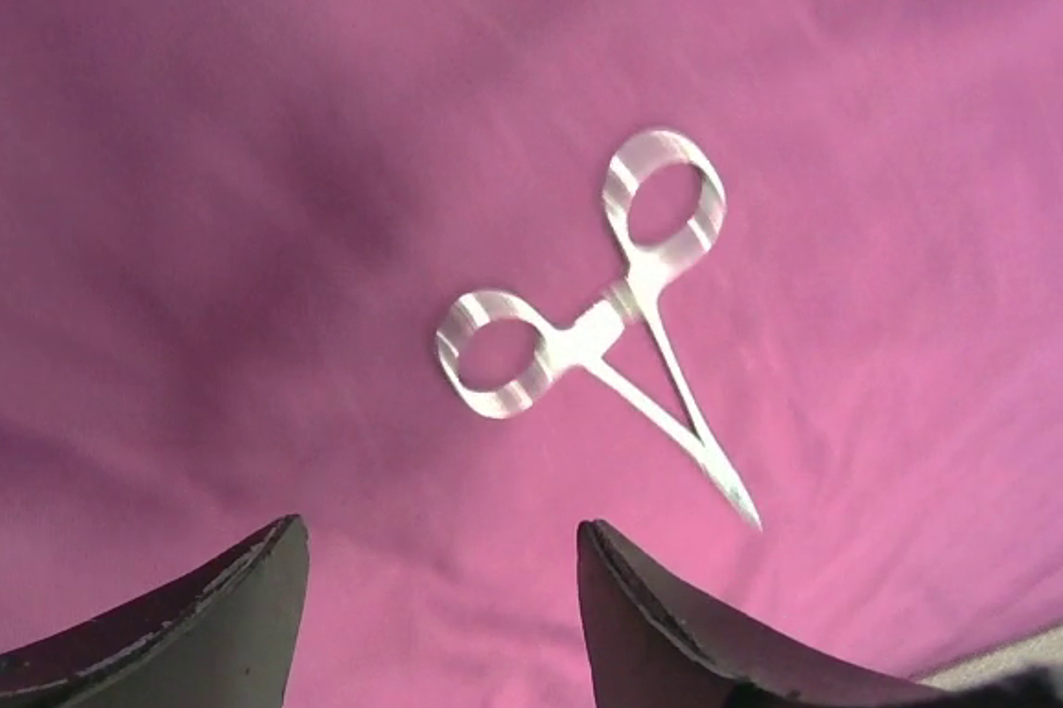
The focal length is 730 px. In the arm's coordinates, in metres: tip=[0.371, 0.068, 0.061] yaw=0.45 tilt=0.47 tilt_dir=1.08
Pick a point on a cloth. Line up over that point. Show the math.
Cloth: pixel (188, 224)
Spot straight below the gripper: (389, 427)
Error right in the picture ≈ -0.036 m
Error up in the picture ≈ 0.056 m
Picture right, in the arm's axes = (cos(yaw), sin(yaw)) = (cos(0.45), sin(0.45)) = (0.900, 0.435)
Picture up, in the arm's axes = (-sin(yaw), cos(yaw)) = (-0.435, 0.900)
Move = error right × picture right + error up × picture up = -0.036 × (0.900, 0.435) + 0.056 × (-0.435, 0.900) = (-0.057, 0.035) m
Target = tip + move = (0.371, 0.068) + (-0.057, 0.035) = (0.314, 0.103) m
Distance to move = √((-0.057)² + 0.035²) = 0.067 m
Lined up to begin with (within 0.02 m)? 0.067 ≥ 0.02, so no
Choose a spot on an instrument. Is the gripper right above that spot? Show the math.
Instrument: pixel (581, 343)
Spot straight below the gripper: (389, 427)
Error right in the picture ≈ 0.053 m
Error up in the picture ≈ 0.012 m
Picture right, in the arm's axes = (cos(yaw), sin(yaw)) = (cos(0.45), sin(0.45)) = (0.900, 0.435)
Picture up, in the arm's axes = (-sin(yaw), cos(yaw)) = (-0.435, 0.900)
Move = error right × picture right + error up × picture up = 0.053 × (0.900, 0.435) + 0.012 × (-0.435, 0.900) = (0.042, 0.034) m
Target = tip + move = (0.371, 0.068) + (0.042, 0.034) = (0.413, 0.102) m
Distance to move = √(0.042² + 0.034²) = 0.054 m
Lined up (within 0.02 m)? 0.054 ≥ 0.02, so no
